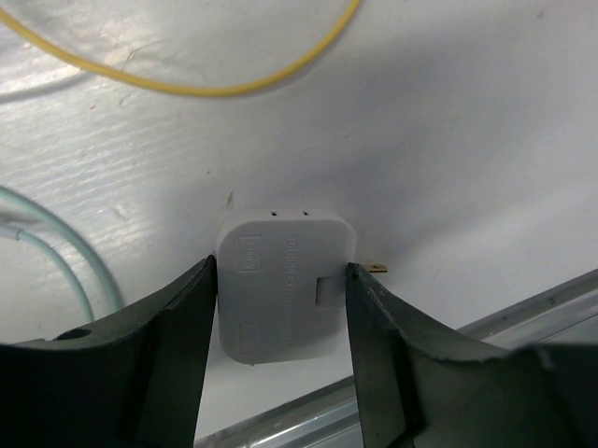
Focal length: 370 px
Q: Tell me the distance between the camera and pixel x=405, y=280. Report lengths in millimeters.
A: 176 millimeters
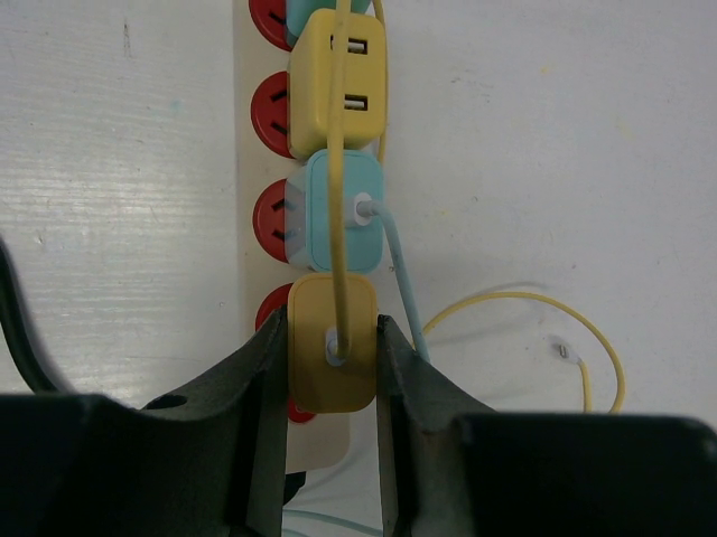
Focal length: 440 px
Q: Tell me the distance between the camera and pixel x=644, y=26. Report lengths in millimeters.
A: 282 millimeters
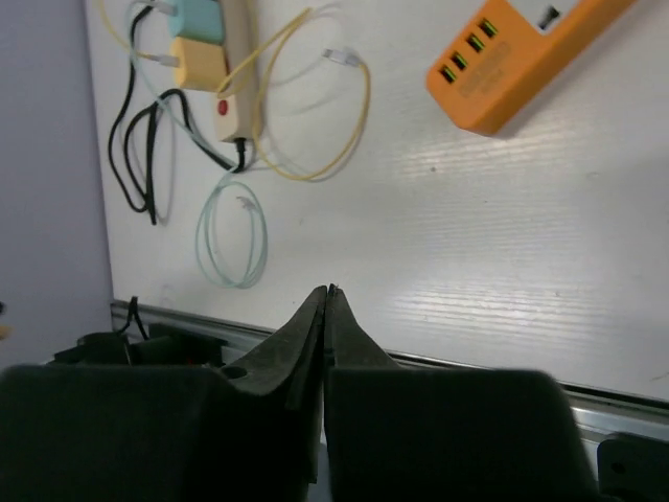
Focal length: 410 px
Q: Tell me the distance between the camera and pixel x=246, y=252. Report lengths in millimeters.
A: 457 millimeters
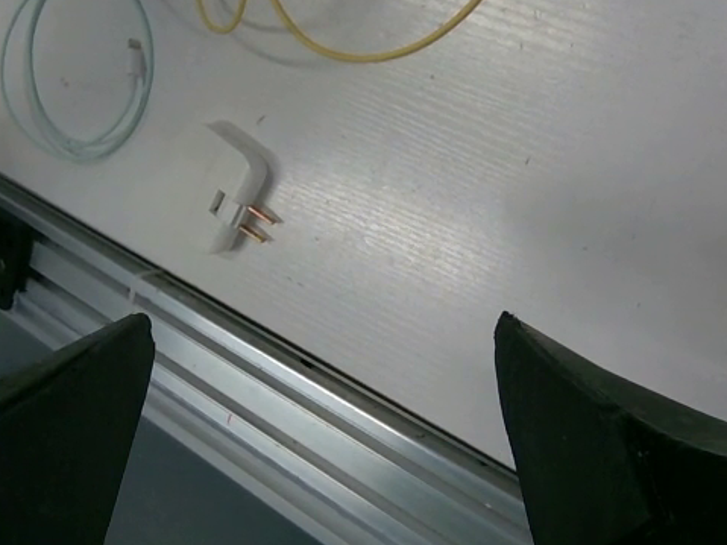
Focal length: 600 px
Q: Tell me the distance between the camera and pixel x=478, y=289. Report lengths in millimeters.
A: 283 millimeters
